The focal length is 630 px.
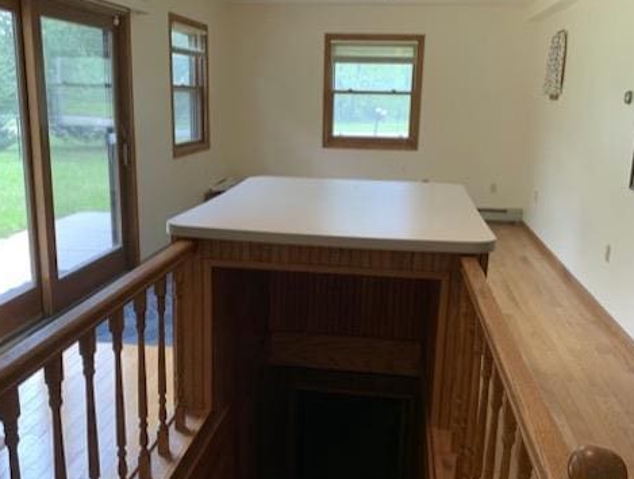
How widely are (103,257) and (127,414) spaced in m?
2.30

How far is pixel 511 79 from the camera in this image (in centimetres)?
706

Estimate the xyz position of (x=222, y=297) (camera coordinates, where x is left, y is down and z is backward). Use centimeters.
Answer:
(35, 22, -236)

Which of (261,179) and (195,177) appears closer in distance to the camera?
(261,179)

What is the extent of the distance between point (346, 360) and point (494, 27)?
16.7 ft

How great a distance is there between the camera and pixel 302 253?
213 cm

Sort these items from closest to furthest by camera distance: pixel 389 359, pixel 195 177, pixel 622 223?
pixel 389 359 → pixel 622 223 → pixel 195 177

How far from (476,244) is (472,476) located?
2.31ft

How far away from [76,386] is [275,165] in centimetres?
513

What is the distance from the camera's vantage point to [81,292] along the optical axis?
4191mm

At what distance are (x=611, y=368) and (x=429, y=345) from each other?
1.25m

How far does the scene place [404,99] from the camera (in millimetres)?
7262

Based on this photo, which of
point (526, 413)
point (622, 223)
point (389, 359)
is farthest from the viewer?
point (622, 223)

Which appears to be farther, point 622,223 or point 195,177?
point 195,177

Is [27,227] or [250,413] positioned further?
[27,227]

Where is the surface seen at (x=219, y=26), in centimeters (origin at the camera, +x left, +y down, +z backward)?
(106, -231, -692)

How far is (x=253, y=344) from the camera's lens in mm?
2932

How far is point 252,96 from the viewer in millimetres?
7497

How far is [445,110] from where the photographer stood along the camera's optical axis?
23.6 ft

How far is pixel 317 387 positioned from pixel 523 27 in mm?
5261

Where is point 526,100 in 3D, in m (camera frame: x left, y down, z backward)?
(-2.32, -1.53, -7.08)

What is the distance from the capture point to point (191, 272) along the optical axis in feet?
7.23

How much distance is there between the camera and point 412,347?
3.15 m
